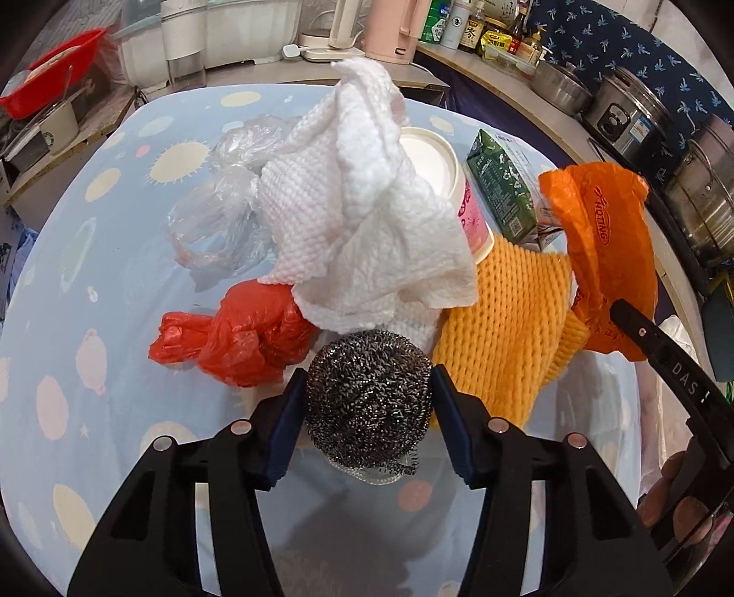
> In this image, is the surface at x=605, y=278 over 9 centimeters away from the camera? Write 1 for yes and 0 for no.
1
> Which is the more faraway one, the surface at x=457, y=188 or the surface at x=462, y=498?
the surface at x=462, y=498
> Find the depth of the surface at x=325, y=509. Report lengths in centimetres.
11.3 centimeters
> For the surface at x=408, y=194 and the surface at x=151, y=411, which is farther from the camera?
the surface at x=151, y=411
> How far does the surface at x=462, y=498 sit from the surface at x=457, y=188 (centimetres)?
16.3 centimeters
